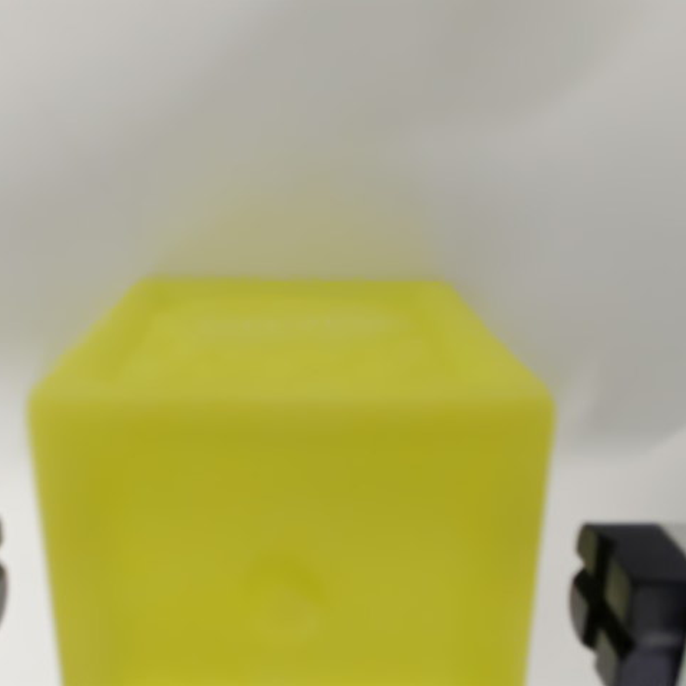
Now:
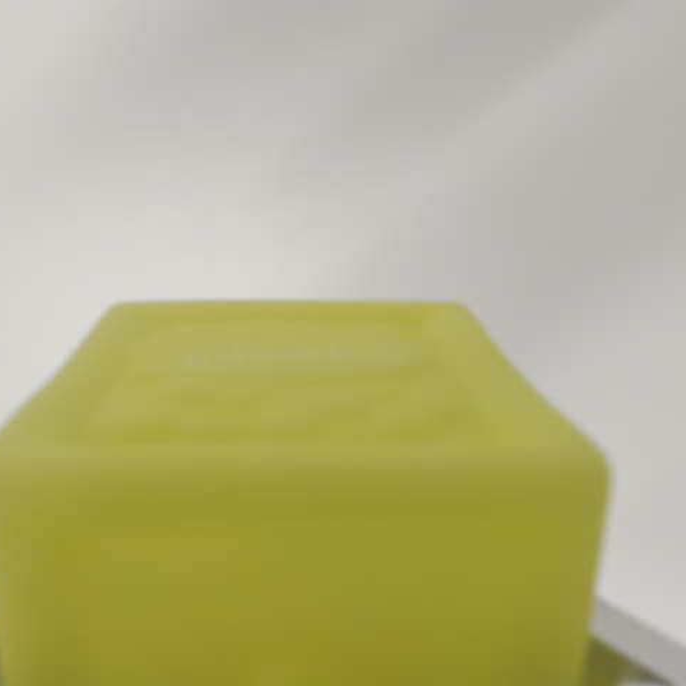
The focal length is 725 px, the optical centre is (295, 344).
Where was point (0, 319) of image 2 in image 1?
out of view
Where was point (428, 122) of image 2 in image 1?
[668, 147]
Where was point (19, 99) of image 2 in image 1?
out of view
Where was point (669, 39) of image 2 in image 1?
out of view
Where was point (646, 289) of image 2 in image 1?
out of view
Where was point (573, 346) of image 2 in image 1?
out of view
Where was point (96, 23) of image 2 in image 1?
out of view
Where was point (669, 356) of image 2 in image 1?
out of view
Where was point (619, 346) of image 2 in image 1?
out of view
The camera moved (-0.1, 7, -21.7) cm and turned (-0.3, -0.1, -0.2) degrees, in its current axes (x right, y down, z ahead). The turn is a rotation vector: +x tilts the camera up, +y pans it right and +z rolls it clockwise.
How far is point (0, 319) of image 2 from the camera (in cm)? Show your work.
Same point in image 1: out of view, so can't triangulate
Depth ≈ 36.2 cm
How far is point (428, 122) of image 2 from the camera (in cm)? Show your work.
Same point in image 1: (668, 147)
Lens distortion: small
With the camera's turn undone = (668, 147) rotated by (0.3, 0.1, 0.2) degrees = (671, 144)
Shift in x = 671 - 428 = 243 px
Pixels from centre = 671 - 295 = 376 px
Depth = (focal length × move right - pixels from centre × move ahead) / shift = (725 × (-0.1) - 376 × (-21.7)) / 243 = (-72.5 - (-8159.2)) / 243 = 8086.7 / 243 = 33.3 cm
